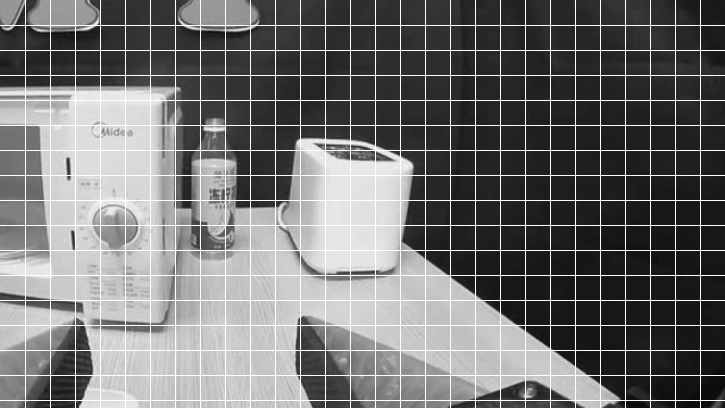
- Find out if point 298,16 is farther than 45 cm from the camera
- Yes
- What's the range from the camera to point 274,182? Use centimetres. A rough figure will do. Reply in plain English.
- 82 cm from the camera.
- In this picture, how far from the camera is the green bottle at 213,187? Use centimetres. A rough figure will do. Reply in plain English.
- It's about 52 cm away.
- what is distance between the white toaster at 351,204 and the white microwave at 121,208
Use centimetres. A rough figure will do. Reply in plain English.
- About 26 cm, straight-line.
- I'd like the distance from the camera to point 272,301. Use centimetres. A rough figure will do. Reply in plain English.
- The depth is 45 cm.
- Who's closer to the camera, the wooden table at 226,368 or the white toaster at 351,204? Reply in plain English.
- The wooden table, it seems.
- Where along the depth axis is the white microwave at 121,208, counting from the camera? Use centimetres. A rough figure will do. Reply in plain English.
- Looks like 30 cm.
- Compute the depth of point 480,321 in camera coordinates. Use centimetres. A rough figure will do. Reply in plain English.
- Around 45 cm.
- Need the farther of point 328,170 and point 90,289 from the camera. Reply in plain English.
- Point 328,170 is deeper.
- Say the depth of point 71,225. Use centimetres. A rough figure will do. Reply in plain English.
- It's 32 cm away.
